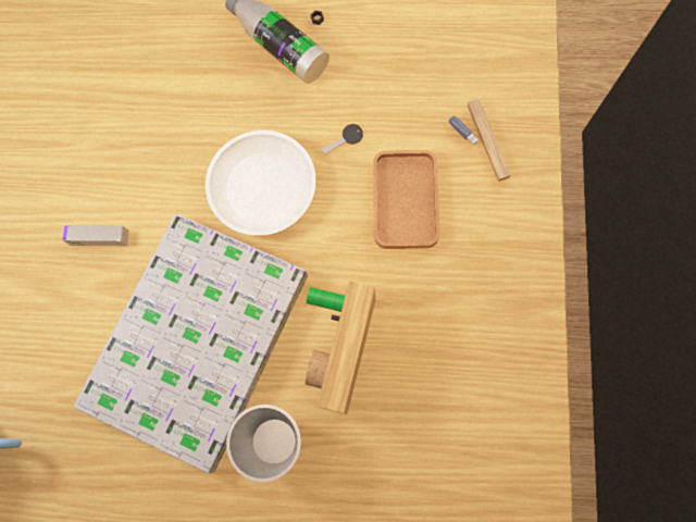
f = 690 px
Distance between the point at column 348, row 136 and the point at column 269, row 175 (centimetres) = 11
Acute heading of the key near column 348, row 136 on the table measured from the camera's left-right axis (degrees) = 41
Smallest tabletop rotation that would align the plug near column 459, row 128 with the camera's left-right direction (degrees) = 49
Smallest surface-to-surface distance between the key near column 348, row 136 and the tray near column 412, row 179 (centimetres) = 3
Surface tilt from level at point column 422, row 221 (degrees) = 0
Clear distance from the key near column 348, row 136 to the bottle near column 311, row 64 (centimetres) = 7
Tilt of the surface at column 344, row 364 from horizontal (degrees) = 0
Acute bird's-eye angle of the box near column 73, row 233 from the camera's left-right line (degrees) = 1
